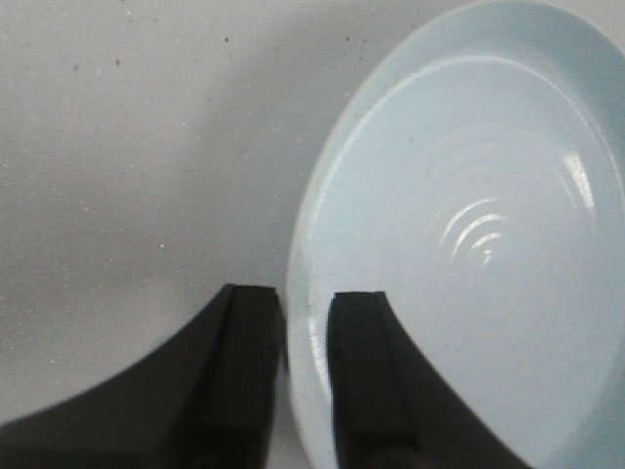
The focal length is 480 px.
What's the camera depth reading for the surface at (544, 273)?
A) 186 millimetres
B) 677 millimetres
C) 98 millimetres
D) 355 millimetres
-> A) 186 millimetres
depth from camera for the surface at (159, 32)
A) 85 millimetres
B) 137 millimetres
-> B) 137 millimetres
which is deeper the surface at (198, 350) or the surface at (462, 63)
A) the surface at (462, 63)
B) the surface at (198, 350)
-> A) the surface at (462, 63)
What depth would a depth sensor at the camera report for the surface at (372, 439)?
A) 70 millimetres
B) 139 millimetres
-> A) 70 millimetres
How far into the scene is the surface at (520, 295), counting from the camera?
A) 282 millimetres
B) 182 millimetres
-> B) 182 millimetres
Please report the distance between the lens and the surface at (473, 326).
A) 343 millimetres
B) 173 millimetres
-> B) 173 millimetres
